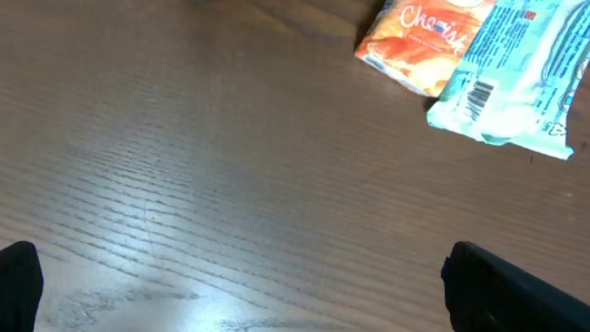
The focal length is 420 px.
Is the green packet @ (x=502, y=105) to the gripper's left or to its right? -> right
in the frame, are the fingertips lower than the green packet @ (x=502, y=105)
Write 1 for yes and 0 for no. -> 1
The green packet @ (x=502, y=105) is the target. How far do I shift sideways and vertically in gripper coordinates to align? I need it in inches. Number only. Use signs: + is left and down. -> (-6.2, 1.2)
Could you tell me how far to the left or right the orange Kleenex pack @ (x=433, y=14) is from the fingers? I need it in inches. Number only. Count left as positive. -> -4.4
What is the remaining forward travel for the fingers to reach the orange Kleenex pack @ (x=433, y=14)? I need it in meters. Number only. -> 0.172
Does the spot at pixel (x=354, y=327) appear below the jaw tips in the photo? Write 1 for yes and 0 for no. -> 1
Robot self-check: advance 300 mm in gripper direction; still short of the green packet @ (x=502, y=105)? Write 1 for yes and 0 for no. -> 0
